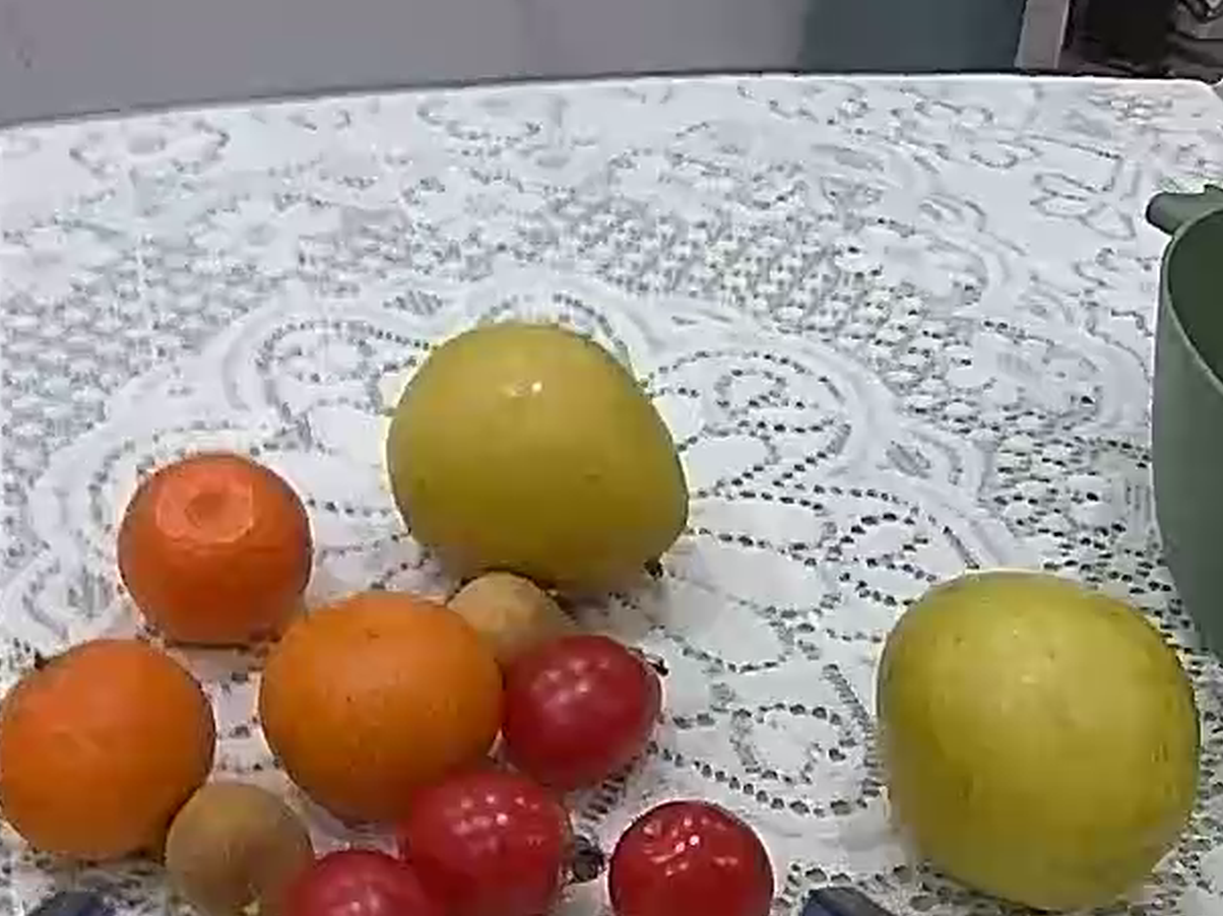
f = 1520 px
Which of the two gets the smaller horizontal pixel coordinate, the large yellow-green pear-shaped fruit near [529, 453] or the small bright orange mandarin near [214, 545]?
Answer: the small bright orange mandarin
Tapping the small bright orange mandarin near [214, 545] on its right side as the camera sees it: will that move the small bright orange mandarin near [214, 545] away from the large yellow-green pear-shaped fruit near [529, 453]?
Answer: yes
